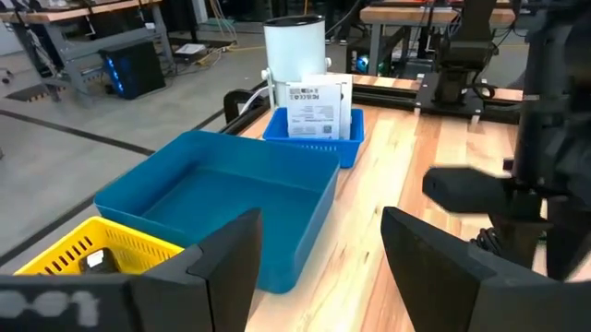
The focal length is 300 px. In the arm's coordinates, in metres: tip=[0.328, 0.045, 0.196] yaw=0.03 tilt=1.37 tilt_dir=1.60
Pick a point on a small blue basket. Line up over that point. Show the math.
Small blue basket: at (346, 147)
Going straight down, the gripper lands: below the image
Error right in the image ≈ 0.059 m
Error up in the image ≈ 0.314 m
Image right, in the arm's axes = (cos(yaw), sin(yaw)) = (cos(0.03), sin(0.03)) = (1.000, 0.030)
Image up, in the arm's axes = (-sin(yaw), cos(yaw)) = (-0.030, 1.000)
Move = error right × image right + error up × image up = 0.059 × (1.000, 0.030) + 0.314 × (-0.030, 1.000) = (0.050, 0.316) m
New position = tip + move = (0.328, 0.045) + (0.050, 0.316) = (0.378, 0.361) m
Distance to move = √(0.050² + 0.316²) = 0.320 m
Lined up before moving (within 0.02 m)? 0.320 ≥ 0.02, so no
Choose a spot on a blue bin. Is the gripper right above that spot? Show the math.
Blue bin: at (222, 193)
Going straight down, the gripper lands: below the image
Error right in the image ≈ -0.127 m
Error up in the image ≈ 0.274 m
Image right, in the arm's axes = (cos(yaw), sin(yaw)) = (cos(0.03), sin(0.03)) = (1.000, 0.030)
Image up, in the arm's axes = (-sin(yaw), cos(yaw)) = (-0.030, 1.000)
Move = error right × image right + error up × image up = -0.127 × (1.000, 0.030) + 0.274 × (-0.030, 1.000) = (-0.135, 0.270) m
New position = tip + move = (0.328, 0.045) + (-0.135, 0.270) = (0.193, 0.315) m
Distance to move = √((-0.135)² + 0.270²) = 0.302 m
Lined up (within 0.02 m)? 0.302 ≥ 0.02, so no
